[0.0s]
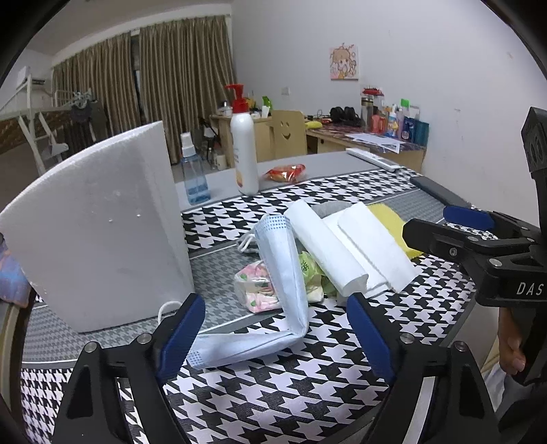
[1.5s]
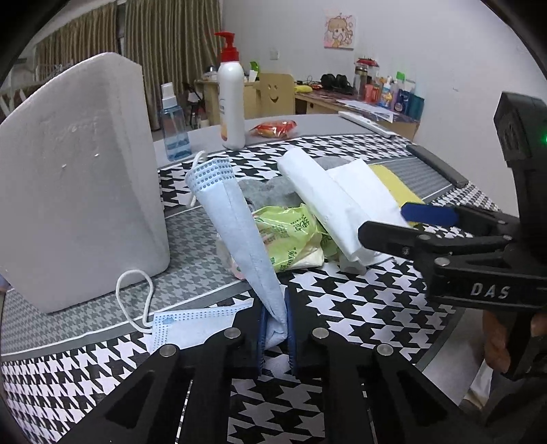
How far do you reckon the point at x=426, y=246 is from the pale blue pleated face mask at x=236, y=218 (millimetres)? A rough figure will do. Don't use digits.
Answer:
Ninety-three millimetres
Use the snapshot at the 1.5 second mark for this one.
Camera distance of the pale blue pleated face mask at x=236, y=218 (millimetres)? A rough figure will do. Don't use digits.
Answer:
Eighty-seven millimetres
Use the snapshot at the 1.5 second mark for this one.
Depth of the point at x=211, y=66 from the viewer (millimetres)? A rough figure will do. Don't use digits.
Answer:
Two thousand three hundred sixty-nine millimetres
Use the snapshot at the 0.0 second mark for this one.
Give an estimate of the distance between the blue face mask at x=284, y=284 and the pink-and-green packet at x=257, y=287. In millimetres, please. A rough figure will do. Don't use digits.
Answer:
Forty-five millimetres
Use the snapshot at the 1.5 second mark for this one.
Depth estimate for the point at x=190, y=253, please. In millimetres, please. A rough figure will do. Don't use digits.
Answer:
One hundred seventy millimetres
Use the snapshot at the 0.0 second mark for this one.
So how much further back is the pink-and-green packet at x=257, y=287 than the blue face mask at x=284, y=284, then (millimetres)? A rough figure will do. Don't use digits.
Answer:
Thirty-eight millimetres
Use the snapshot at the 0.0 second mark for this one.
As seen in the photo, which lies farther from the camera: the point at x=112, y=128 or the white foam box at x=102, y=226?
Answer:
The point at x=112, y=128
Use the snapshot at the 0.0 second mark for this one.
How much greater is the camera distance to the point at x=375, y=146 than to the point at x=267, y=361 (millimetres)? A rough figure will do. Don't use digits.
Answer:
Five hundred seventy-five millimetres
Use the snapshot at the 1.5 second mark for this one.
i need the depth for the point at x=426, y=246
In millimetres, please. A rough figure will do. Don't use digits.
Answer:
Eighty-five millimetres
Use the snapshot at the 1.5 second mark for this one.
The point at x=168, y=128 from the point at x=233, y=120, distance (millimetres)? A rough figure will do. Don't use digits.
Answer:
One hundred two millimetres
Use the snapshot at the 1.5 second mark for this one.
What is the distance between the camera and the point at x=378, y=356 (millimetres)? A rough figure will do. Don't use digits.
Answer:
Sixty millimetres
